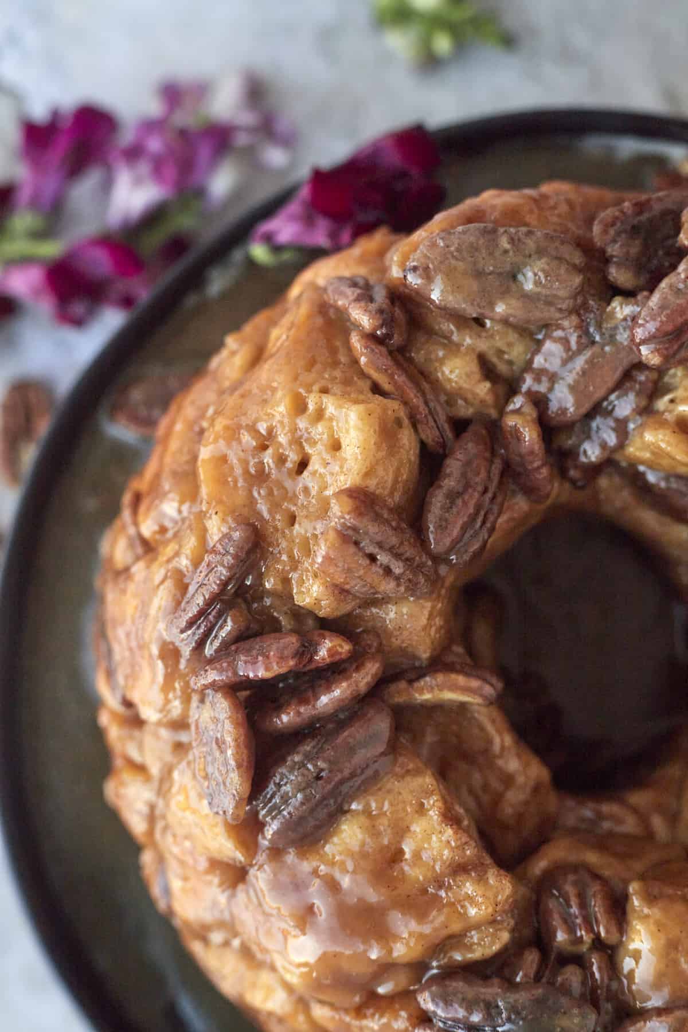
The loose pecan piece at (498,273) width?
a. 45 millimeters b. 26 millimeters c. 78 millimeters d. 15 millimeters
d
What would a ruler say the dried flower at (358,196) is, lengthwise?
a. 15 millimeters b. 26 millimeters c. 44 millimeters d. 9 millimeters
c
longest dimension the loose pecan piece at (498,273)
a. 50 millimeters b. 29 millimeters
b
Of the dried flower at (358,196) and the loose pecan piece at (498,273), which sits deeper in the scene?
a. the loose pecan piece b. the dried flower
b
